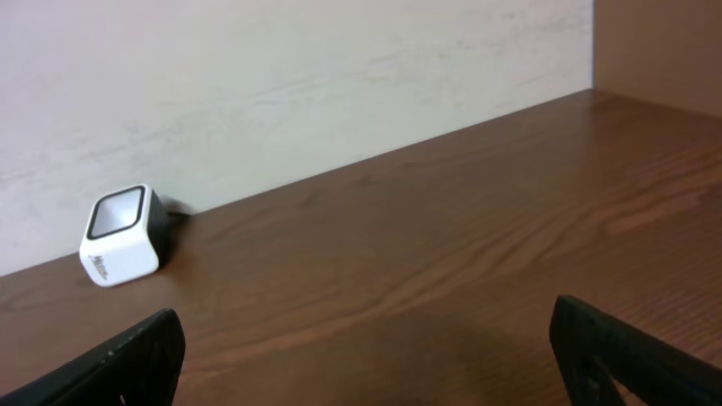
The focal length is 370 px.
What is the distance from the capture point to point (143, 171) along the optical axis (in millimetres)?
558

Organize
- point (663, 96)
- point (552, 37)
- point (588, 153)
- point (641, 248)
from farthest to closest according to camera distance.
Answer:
point (552, 37) → point (663, 96) → point (588, 153) → point (641, 248)

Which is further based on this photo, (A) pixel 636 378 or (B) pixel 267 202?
(B) pixel 267 202

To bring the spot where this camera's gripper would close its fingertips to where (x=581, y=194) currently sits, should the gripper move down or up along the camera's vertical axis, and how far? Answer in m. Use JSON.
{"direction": "up", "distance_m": 0.043}

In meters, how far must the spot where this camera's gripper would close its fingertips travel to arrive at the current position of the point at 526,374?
0.21

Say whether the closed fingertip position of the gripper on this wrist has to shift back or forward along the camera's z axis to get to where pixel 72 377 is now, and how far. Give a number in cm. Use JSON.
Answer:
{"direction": "back", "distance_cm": 3.0}

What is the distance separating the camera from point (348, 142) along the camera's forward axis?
1.965 ft

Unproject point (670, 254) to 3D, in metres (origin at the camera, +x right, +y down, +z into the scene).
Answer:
(0.262, 0.044, 0.303)

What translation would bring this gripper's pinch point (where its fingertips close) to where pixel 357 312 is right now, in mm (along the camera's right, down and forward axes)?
(0, 66, 237)

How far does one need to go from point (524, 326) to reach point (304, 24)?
461 millimetres

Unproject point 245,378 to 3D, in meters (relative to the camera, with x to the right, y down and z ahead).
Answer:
(-0.093, 0.146, 0.301)

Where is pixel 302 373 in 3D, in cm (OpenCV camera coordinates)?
(-4.4, 13.8, 29.1)

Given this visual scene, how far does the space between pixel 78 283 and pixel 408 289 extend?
460 mm

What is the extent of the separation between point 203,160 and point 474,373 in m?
0.48

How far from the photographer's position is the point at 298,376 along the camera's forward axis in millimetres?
291

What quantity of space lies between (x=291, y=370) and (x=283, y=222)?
9.40 inches

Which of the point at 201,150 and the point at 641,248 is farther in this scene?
the point at 201,150

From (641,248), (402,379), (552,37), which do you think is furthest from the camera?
(552,37)

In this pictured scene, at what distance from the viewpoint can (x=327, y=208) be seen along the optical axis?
1.679 ft

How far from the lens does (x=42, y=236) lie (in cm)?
57.3

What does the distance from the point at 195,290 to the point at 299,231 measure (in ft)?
0.46

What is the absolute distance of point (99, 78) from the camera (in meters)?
0.49

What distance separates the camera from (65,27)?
46.0cm

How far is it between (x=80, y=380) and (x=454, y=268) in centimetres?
32.2

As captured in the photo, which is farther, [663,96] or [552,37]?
[552,37]

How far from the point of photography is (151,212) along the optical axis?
487 millimetres

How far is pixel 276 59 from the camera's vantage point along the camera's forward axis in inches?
20.59
